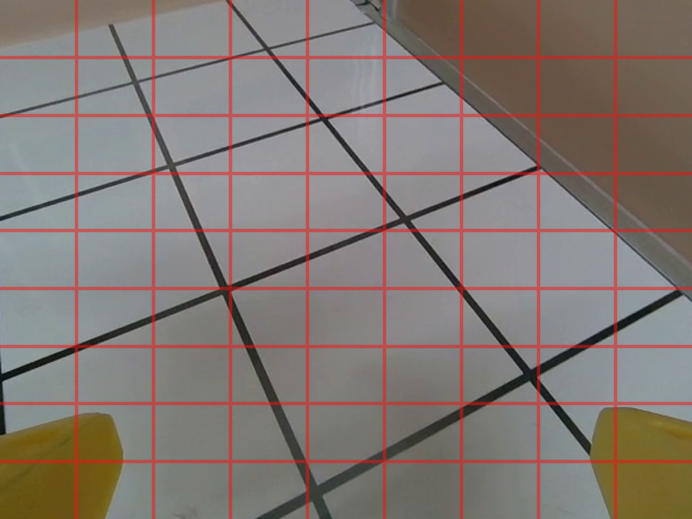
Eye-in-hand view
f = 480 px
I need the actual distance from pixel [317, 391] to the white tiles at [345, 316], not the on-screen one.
38 mm.
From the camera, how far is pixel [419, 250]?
244 mm.
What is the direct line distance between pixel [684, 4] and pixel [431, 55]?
200 mm.
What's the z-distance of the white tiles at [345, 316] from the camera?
219 mm.
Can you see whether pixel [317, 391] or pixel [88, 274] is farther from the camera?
Pixel [88, 274].
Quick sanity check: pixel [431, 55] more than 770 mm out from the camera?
No.
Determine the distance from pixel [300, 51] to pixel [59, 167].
190 mm.
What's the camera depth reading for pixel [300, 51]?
366 mm.
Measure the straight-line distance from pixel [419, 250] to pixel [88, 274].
164 mm.
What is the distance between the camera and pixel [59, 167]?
283 mm.
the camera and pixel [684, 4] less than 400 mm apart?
Yes.
